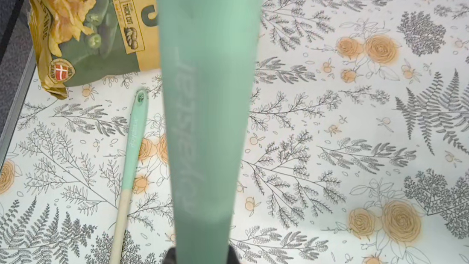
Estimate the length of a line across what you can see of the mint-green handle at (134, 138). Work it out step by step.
Real span ≈ 11.6 cm
Endpoints: (127, 189), (142, 88)
Span in pixels = √((142 - 127)² + (189 - 88)²) = 102 px
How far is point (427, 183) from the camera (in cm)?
31.7
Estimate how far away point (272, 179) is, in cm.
32.8
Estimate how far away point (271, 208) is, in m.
0.319
